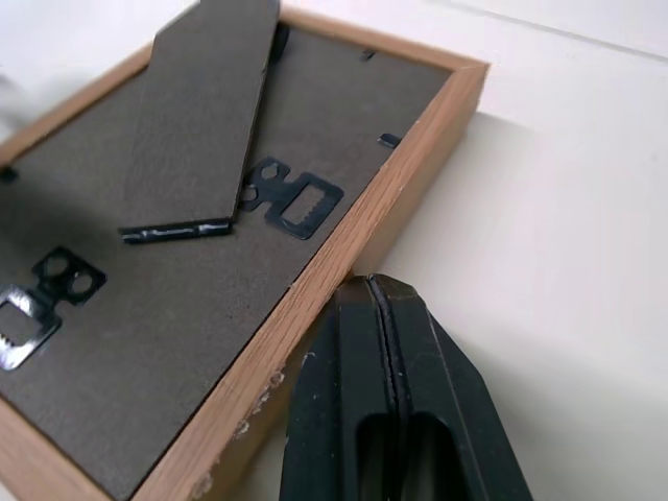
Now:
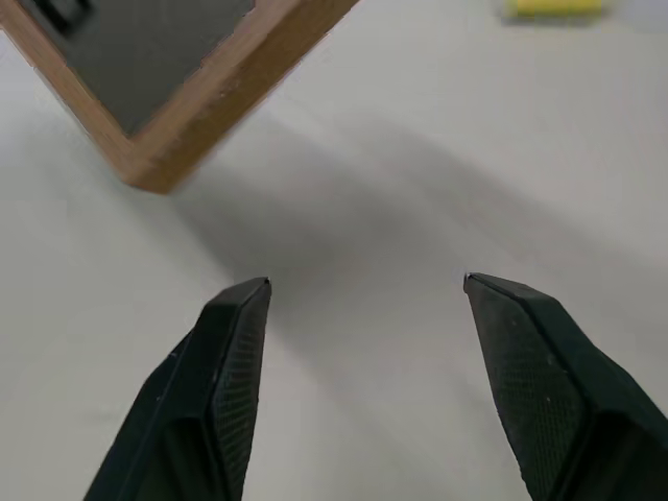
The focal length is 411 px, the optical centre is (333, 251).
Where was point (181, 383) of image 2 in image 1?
on the gripper
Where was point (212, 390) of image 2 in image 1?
on the gripper
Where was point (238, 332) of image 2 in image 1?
on the gripper
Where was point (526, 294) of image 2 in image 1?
on the gripper
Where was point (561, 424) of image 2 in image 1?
on the gripper
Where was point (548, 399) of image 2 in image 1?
on the gripper
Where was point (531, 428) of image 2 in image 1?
on the gripper
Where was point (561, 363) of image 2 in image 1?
on the gripper
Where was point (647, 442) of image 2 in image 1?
on the gripper
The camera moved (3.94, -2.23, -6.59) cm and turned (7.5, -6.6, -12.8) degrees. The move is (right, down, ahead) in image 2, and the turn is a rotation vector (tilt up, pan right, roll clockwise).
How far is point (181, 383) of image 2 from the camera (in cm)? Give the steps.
In image 1: it moves with the camera, so can't triangulate
Estimated depth ≈ 6.2 cm
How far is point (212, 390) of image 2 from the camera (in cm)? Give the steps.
In image 1: it moves with the camera, so can't triangulate
Estimated depth ≈ 6.1 cm
